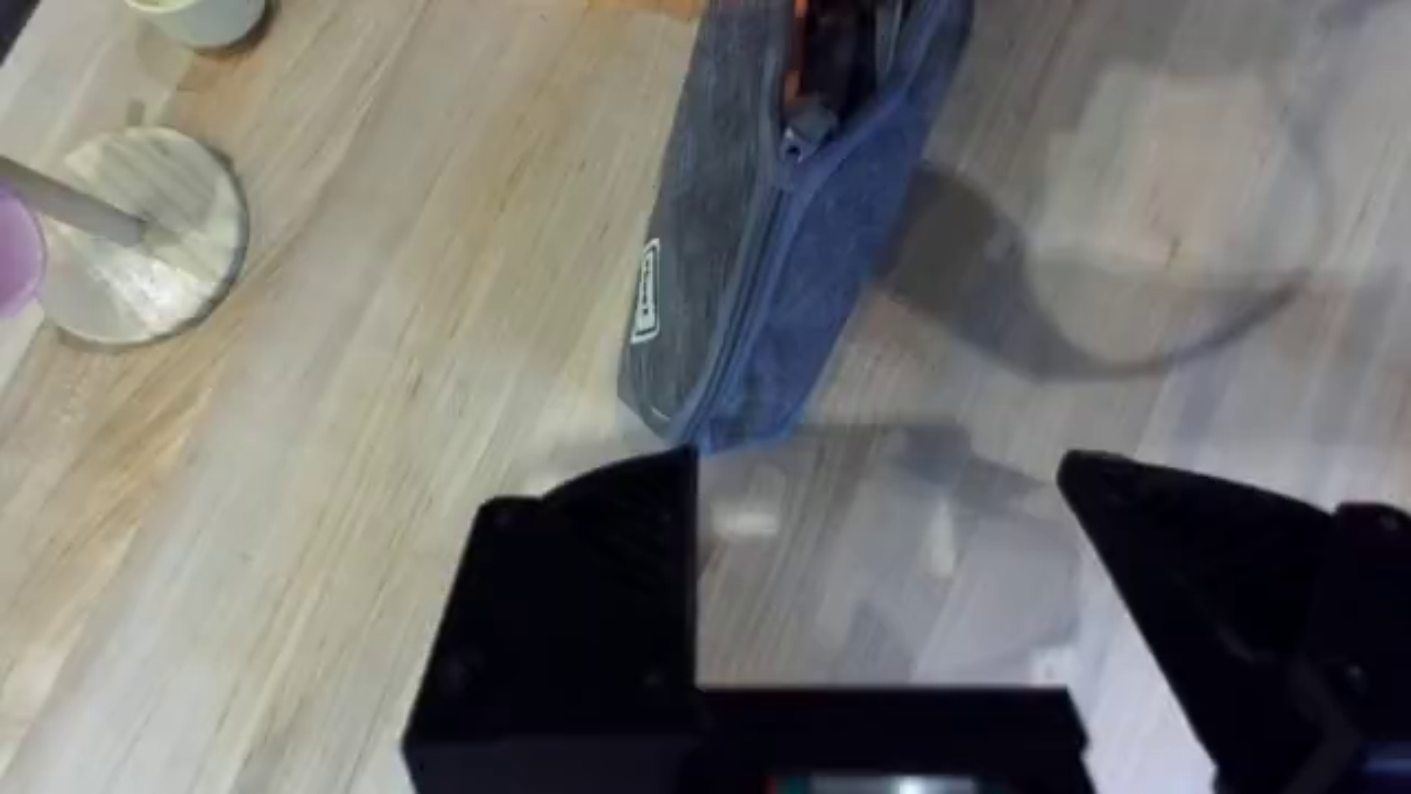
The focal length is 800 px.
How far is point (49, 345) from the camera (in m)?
0.363
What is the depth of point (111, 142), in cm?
36.5
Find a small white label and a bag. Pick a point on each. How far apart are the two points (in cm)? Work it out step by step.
Small white label: pixel (644, 312), depth ≈ 31.6 cm
Bag: pixel (816, 87), depth ≈ 25.5 cm
Gap across the image ≈ 8.7 cm
Depth gap = 31.6 - 25.5 = 6.1 cm
Straight-line distance = sqrt(gap across the image^2 + depth gap^2) = sqrt(8.7^2 + 6.1^2) = 10.6 cm
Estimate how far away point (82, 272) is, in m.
0.357
